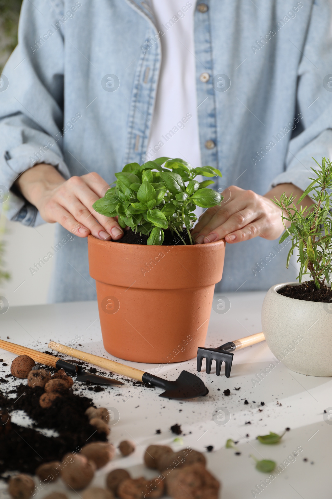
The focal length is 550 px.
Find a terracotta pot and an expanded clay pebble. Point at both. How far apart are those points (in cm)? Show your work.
Terracotta pot: pixel (154, 297), depth ≈ 68.2 cm
Expanded clay pebble: pixel (181, 459), depth ≈ 49.7 cm
Offset in the image plane ≈ 13.4 cm
Depth offset = 68.2 − 49.7 = 18.5 cm
Straight-line distance = √(offset in the image plane² + depth offset²) = √(13.4² + 18.5²) = 22.8 cm
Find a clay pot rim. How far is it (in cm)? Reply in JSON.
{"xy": [158, 246], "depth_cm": 66.0}
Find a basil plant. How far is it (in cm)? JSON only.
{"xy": [159, 197], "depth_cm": 66.0}
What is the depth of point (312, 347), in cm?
63.6
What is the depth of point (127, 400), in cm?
61.3
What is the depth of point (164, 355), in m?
0.70
